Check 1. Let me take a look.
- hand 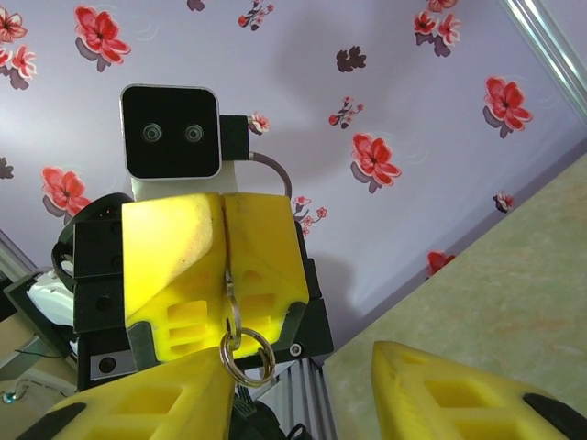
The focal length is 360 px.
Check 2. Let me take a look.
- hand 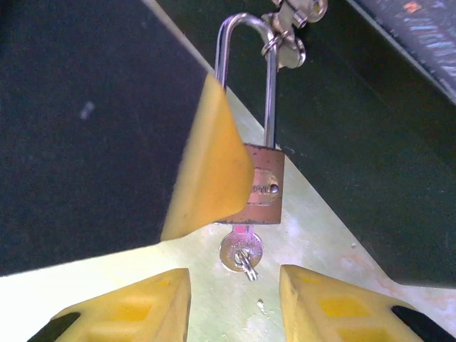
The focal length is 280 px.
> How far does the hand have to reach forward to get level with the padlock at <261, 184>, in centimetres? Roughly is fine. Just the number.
1
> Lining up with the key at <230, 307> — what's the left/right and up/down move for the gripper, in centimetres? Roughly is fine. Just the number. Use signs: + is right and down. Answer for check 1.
[-2, -1]
